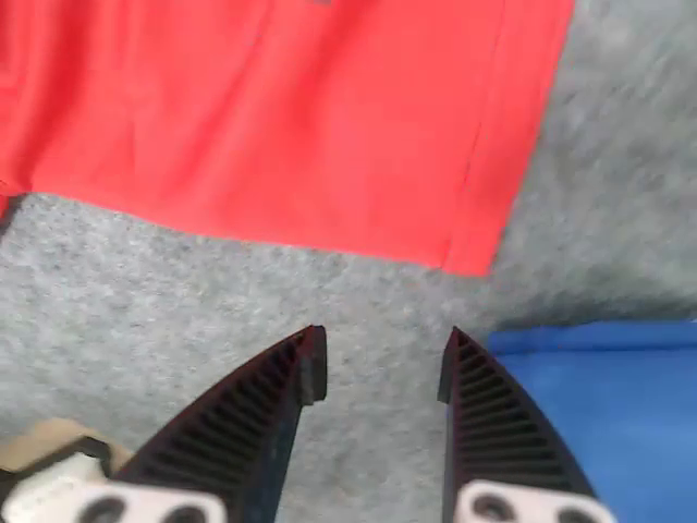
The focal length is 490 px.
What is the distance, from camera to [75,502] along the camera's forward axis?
0.231 ft

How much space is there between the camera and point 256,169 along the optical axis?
18.5 centimetres

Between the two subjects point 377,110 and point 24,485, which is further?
point 24,485

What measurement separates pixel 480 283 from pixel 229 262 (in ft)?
0.342

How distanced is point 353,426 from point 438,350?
0.060m

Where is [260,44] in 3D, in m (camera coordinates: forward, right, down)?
(0.166, -0.033, -0.073)

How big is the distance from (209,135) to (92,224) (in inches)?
2.50

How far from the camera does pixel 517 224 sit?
0.191 m

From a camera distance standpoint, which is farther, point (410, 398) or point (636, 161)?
point (410, 398)

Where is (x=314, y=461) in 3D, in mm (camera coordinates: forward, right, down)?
(252, -23, 102)

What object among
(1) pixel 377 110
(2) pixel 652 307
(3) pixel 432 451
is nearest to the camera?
(1) pixel 377 110

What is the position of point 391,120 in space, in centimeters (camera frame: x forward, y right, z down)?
(17.5, 1.2, -5.1)

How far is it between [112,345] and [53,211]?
0.065 meters

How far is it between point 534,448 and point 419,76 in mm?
127

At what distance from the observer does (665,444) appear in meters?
0.194

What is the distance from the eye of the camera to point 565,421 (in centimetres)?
19.5

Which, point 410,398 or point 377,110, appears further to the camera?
point 410,398

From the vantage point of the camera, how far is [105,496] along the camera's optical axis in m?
0.072

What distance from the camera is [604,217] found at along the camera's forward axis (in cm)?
18.8

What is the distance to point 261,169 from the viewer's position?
7.30 inches

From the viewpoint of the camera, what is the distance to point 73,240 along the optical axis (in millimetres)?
201

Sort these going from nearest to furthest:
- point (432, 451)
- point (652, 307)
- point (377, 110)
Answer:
point (377, 110) → point (652, 307) → point (432, 451)

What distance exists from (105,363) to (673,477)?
0.251 metres
